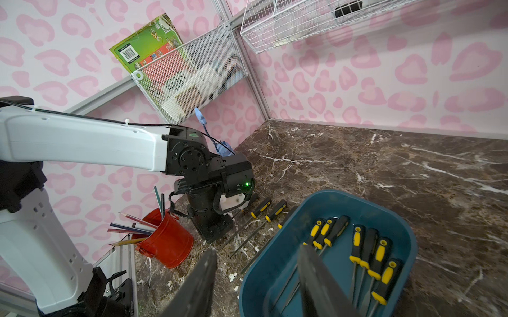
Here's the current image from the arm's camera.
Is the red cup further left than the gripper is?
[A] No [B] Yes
[B]
